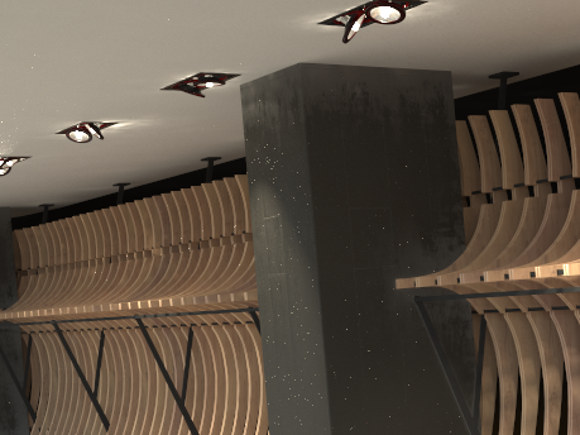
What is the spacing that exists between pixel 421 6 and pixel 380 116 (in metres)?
1.36

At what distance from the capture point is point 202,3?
480 cm

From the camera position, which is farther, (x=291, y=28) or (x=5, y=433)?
(x=5, y=433)

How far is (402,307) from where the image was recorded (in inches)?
253

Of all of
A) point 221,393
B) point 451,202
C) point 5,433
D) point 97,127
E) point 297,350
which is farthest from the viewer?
point 5,433

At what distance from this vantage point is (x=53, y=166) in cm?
974

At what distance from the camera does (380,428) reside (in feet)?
20.5

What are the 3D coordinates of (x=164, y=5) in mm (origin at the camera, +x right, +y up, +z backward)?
(-525, 886, -4789)

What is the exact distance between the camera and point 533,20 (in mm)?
5643

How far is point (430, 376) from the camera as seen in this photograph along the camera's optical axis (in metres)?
6.49

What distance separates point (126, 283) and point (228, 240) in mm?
1516

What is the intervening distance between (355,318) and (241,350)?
330 centimetres

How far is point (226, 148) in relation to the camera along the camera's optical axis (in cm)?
952

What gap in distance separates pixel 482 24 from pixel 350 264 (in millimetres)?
1500

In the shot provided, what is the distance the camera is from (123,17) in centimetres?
492

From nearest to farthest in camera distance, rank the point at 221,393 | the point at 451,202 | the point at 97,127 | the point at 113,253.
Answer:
the point at 451,202 → the point at 97,127 → the point at 221,393 → the point at 113,253

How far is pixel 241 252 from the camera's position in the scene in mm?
9276

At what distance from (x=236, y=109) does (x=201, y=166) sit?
3116mm

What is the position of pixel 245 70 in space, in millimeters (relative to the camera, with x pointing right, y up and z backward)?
(-244, 812, -6283)

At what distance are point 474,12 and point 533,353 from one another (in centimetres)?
232

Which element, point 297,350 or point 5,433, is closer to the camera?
point 297,350

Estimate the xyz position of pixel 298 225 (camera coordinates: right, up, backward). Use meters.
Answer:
(0.05, -0.05, -6.25)
